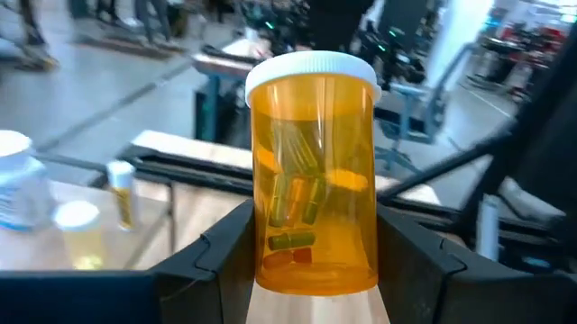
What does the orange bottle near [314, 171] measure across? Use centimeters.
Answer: 3.9 cm
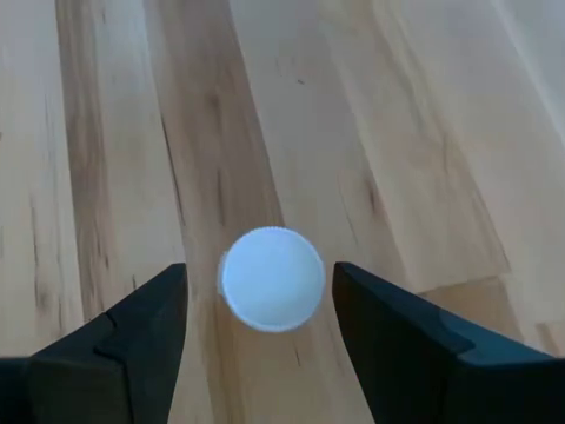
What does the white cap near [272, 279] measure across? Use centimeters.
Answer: 2.7 cm
